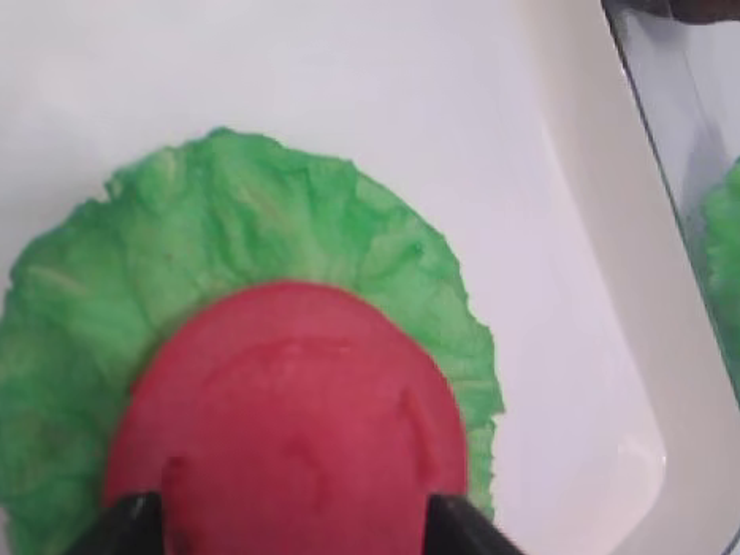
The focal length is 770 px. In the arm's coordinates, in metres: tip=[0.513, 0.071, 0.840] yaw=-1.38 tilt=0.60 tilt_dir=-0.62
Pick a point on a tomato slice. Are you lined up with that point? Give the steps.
Tomato slice: at (289, 459)
Spot straight below the gripper: (266, 512)
Gap right in the image ≈ 0.004 m
Gap up in the image ≈ 0.009 m
Image right, in the arm's axes = (cos(yaw), sin(yaw)) = (cos(-1.38), sin(-1.38)) = (0.190, -0.982)
Image up, in the arm's axes = (-sin(yaw), cos(yaw)) = (0.982, 0.190)
Move = gap right × image right + gap up × image up = 0.004 × (0.190, -0.982) + 0.009 × (0.982, 0.190) = (0.010, -0.002) m
New position = tip + move = (0.513, 0.071) + (0.010, -0.002) = (0.523, 0.069) m
Length of the move = √(0.010² + (-0.002)²) = 0.010 m
Lined up (within 0.02 m)? 0.010 < 0.02, so yes
